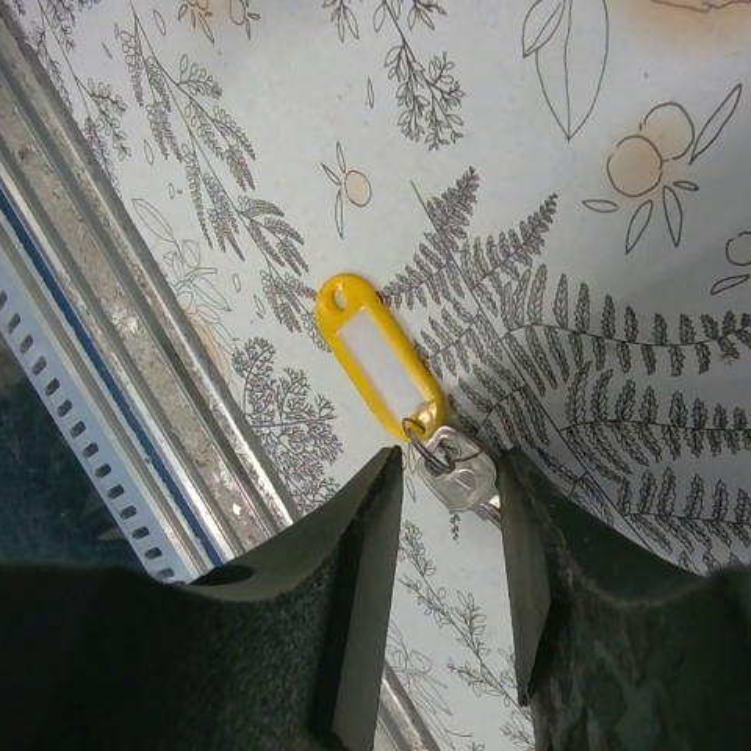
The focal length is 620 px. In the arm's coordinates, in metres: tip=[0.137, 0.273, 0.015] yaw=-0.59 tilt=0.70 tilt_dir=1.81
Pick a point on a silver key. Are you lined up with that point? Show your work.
Silver key: pixel (462, 477)
Where the gripper would land, going straight down: (466, 446)
Offset right in the picture ≈ -0.002 m
Offset up in the picture ≈ -0.010 m
Picture right, in the arm's axes = (cos(yaw), sin(yaw)) = (cos(-0.59), sin(-0.59)) = (0.831, -0.556)
Picture up, in the arm's axes = (-sin(yaw), cos(yaw)) = (0.556, 0.831)
Move = offset right × picture right + offset up × picture up = -0.002 × (0.831, -0.556) + (-0.010) × (0.556, 0.831) = (-0.007, -0.007) m
Target = tip + move = (0.137, 0.273) + (-0.007, -0.007) = (0.130, 0.266) m
Distance to move = √((-0.007)² + (-0.007)²) = 0.010 m
Lined up (within 0.02 m)? 0.010 < 0.02, so yes
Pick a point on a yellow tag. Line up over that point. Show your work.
Yellow tag: pixel (368, 348)
Where the gripper would land, going straight down: (466, 446)
Offset right in the picture ≈ -0.031 m
Offset up in the picture ≈ 0.020 m
Picture right, in the arm's axes = (cos(yaw), sin(yaw)) = (cos(-0.59), sin(-0.59)) = (0.831, -0.556)
Picture up, in the arm's axes = (-sin(yaw), cos(yaw)) = (0.556, 0.831)
Move = offset right × picture right + offset up × picture up = -0.031 × (0.831, -0.556) + 0.020 × (0.556, 0.831) = (-0.015, 0.034) m
Target = tip + move = (0.137, 0.273) + (-0.015, 0.034) = (0.122, 0.307) m
Distance to move = √((-0.015)² + 0.034²) = 0.037 m
Already lined up (within 0.02 m)? 0.037 ≥ 0.02, so no
